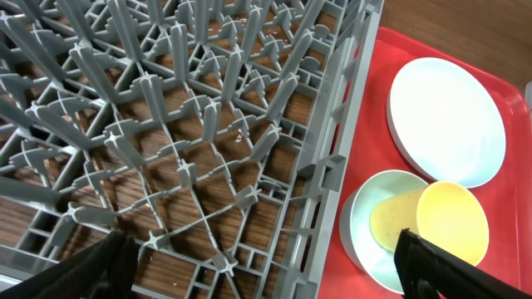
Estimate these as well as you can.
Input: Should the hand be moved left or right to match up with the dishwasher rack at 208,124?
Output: left
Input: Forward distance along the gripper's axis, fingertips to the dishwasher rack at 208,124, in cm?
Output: approx. 14.8 centimetres
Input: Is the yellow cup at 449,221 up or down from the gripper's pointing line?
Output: down
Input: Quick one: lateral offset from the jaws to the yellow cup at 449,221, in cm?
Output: right 16.1 centimetres
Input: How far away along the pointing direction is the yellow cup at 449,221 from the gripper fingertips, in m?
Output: approx. 0.113 metres
